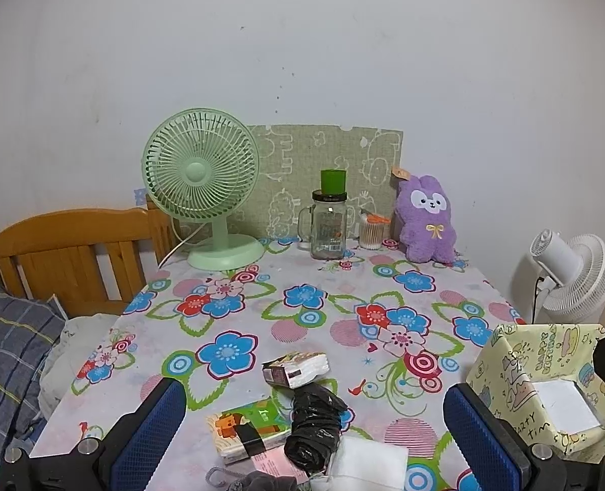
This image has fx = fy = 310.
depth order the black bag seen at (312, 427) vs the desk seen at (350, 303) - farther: The desk.
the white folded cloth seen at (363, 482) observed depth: 0.193 m.
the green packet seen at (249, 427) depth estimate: 0.239 m.
